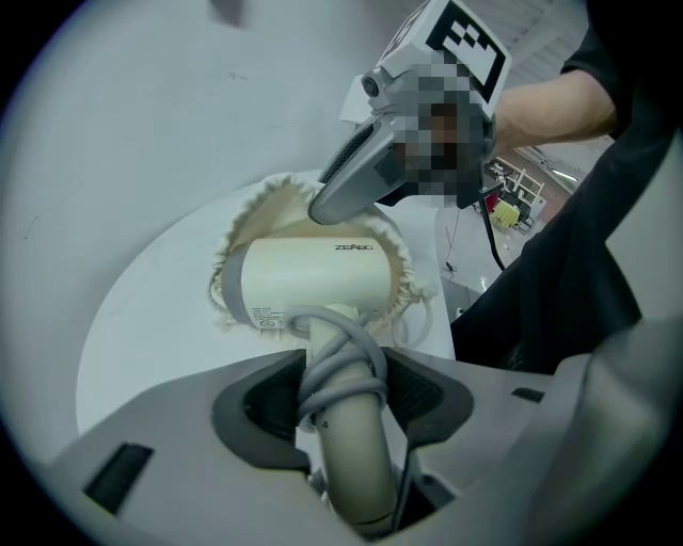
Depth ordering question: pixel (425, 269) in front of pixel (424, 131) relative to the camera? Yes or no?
no

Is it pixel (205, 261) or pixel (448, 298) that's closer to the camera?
pixel (205, 261)

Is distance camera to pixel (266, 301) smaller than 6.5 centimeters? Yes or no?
no

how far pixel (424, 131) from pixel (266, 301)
14.3 centimeters

